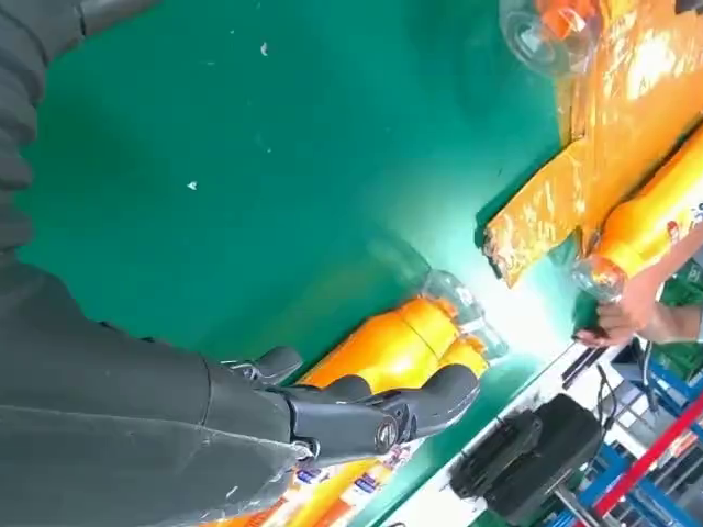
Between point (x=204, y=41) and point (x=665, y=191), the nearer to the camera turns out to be point (x=204, y=41).
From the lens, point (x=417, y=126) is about 32.3 cm away.
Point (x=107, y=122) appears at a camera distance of 21.4 cm.
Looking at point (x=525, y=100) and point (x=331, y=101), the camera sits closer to point (x=331, y=101).
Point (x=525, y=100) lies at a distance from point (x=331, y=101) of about 18.2 cm.
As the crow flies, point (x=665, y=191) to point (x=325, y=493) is 49.0 cm.
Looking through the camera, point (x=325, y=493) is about 40.9 cm away.
